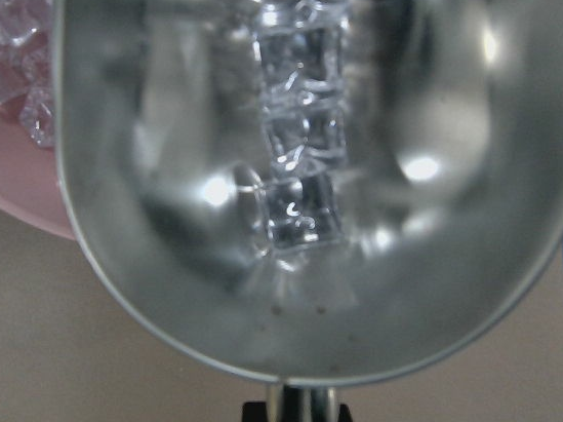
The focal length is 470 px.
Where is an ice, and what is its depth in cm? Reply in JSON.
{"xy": [36, 116], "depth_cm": 18.9}
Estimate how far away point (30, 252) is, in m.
0.260
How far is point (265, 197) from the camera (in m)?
0.143
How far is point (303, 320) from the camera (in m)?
0.152
